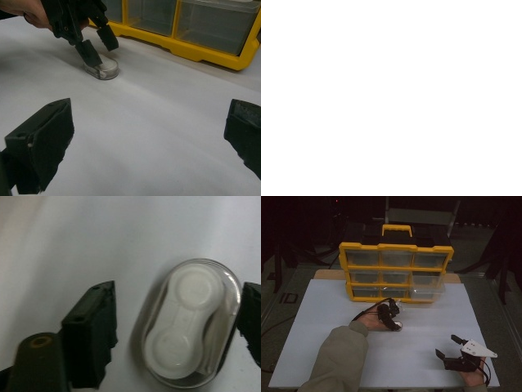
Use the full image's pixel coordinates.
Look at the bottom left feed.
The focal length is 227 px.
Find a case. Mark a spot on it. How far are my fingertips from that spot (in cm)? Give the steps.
Where the fingertips would meet: pixel (176, 305), depth: about 11.4 cm
Case: pixel (191, 322), depth: about 10.6 cm
Ahead = object depth - fingertip depth = 10.6 - 11.4 = -0.8 cm
Right of the fingertips: about 0.6 cm
Down from the fingertips: about 0.7 cm
Straight-line distance = sqrt(ahead^2 + right^2 + down^2) = sqrt((-0.8)^2 + 0.6^2 + 0.7^2) = 1.2 cm
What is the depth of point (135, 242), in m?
0.131
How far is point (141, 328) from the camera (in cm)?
12.3
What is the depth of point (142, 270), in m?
0.128
